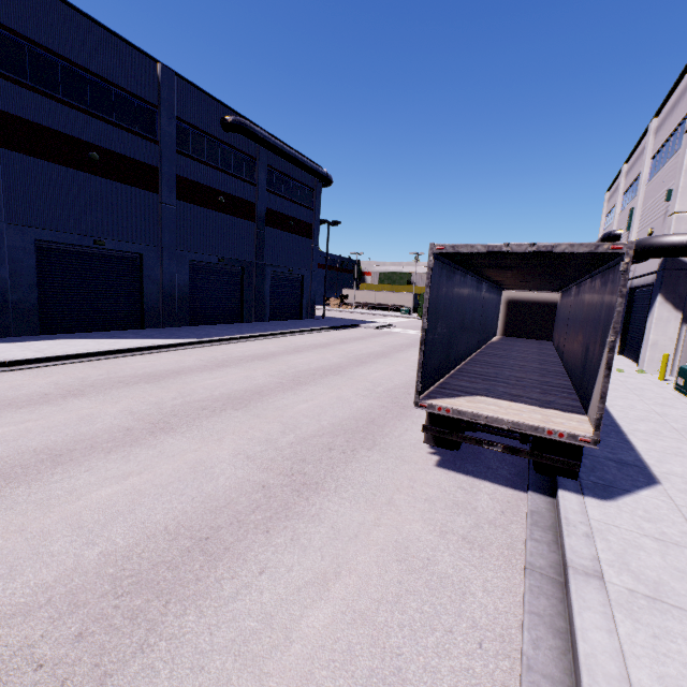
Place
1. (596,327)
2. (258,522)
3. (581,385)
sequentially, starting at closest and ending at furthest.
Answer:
1. (258,522)
2. (596,327)
3. (581,385)

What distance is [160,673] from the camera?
279cm

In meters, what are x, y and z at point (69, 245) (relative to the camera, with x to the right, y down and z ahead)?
(-13.65, -4.89, 17.09)

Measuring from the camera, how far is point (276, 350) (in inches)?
695

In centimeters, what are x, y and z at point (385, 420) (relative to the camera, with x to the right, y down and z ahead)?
(109, 197, 880)

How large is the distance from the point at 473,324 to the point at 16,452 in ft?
37.9

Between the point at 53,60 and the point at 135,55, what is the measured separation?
4.31 m

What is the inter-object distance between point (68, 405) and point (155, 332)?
11843 millimetres

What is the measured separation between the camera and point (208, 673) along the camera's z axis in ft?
9.23

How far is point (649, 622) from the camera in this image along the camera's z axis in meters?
3.25

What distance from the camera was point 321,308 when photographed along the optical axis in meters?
58.9

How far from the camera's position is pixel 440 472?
6.31 metres

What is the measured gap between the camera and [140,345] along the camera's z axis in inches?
602

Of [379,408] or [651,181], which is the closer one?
[379,408]

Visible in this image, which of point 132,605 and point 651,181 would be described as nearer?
point 132,605

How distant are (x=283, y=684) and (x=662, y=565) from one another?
4.37 m

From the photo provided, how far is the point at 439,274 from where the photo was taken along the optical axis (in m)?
6.52

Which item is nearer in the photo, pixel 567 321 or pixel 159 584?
pixel 159 584

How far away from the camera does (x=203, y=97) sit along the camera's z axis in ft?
72.0

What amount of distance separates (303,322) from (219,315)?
7738mm

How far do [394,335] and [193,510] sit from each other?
24134 mm

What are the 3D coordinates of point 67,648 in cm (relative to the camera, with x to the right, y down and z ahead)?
(-236, 260, 293)

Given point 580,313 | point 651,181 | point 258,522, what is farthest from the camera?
point 651,181
